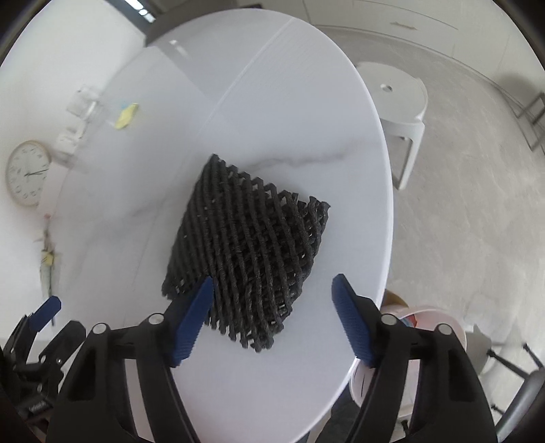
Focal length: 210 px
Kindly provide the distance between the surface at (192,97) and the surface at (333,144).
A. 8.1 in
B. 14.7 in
A
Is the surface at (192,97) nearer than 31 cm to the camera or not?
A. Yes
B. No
A
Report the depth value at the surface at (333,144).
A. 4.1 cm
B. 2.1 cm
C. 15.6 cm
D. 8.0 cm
C
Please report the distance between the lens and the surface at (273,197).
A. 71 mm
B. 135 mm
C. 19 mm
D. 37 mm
B
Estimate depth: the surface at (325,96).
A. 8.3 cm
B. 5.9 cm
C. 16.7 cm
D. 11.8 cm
C
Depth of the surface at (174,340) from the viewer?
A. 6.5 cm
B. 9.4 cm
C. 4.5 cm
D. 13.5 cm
A
